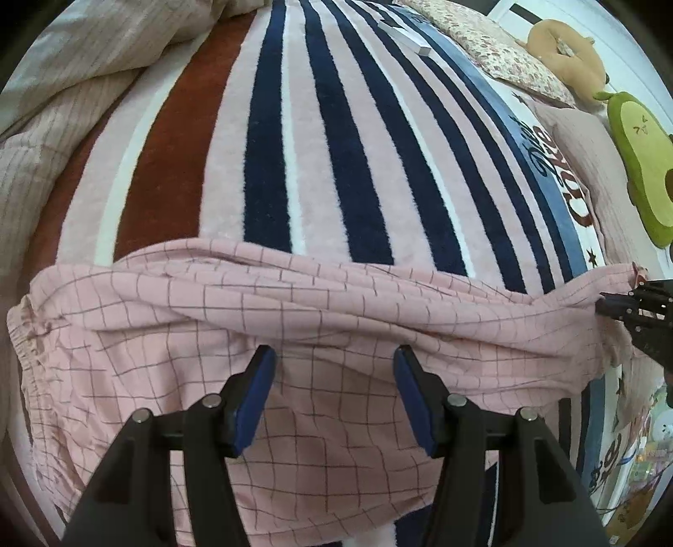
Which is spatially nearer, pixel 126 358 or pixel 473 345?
pixel 126 358

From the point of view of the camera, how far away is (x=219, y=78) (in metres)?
0.21

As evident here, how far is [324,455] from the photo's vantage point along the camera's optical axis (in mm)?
119

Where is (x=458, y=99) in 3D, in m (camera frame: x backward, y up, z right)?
(-0.284, 0.279, 0.188)

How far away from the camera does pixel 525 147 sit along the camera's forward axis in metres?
0.28

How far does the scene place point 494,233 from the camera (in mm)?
213

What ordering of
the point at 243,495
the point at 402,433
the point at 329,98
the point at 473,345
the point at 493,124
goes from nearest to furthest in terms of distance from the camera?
the point at 243,495
the point at 402,433
the point at 473,345
the point at 329,98
the point at 493,124

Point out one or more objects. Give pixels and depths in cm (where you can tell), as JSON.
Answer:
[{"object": "white box", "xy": [403, 35]}, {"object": "brown plush", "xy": [564, 46]}, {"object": "striped blanket", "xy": [319, 139], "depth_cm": 20.5}, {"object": "beige quilt", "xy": [63, 84]}, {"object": "avocado plush", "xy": [643, 160]}, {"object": "floral pillow", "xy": [496, 50]}]

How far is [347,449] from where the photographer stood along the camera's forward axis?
123 millimetres

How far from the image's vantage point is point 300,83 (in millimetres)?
229

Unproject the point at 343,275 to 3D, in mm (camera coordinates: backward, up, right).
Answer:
(-143, 4, 5)

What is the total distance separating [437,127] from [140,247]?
12.58 inches

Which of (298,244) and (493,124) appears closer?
(298,244)

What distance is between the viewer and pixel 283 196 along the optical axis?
18.0 centimetres

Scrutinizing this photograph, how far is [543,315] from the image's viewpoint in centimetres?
16.1

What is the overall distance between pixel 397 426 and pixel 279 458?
70 mm

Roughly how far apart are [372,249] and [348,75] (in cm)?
25.3

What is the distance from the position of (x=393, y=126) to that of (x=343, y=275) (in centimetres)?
19.2
